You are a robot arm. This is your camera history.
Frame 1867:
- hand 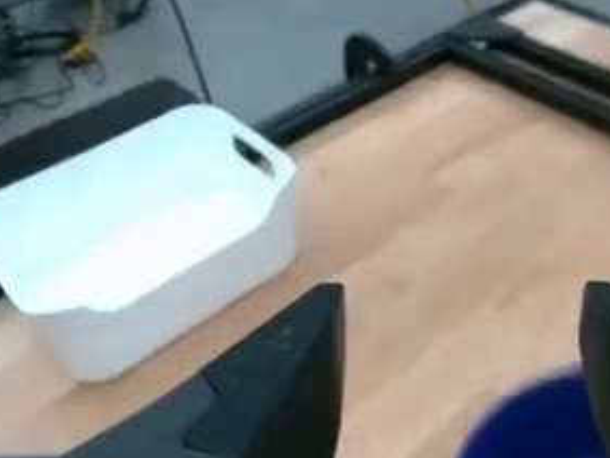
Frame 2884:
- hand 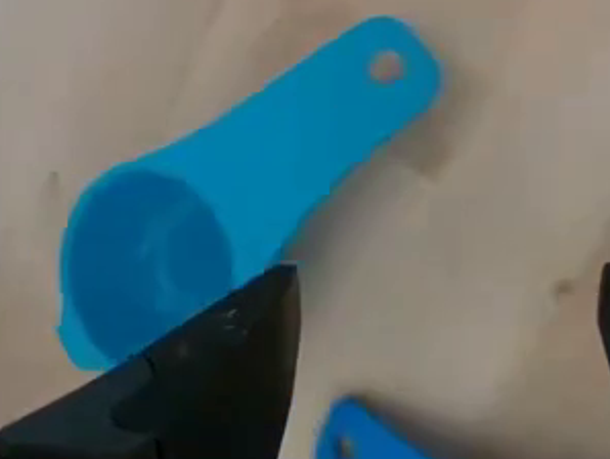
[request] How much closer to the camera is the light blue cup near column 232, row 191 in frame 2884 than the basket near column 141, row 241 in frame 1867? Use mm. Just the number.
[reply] 360
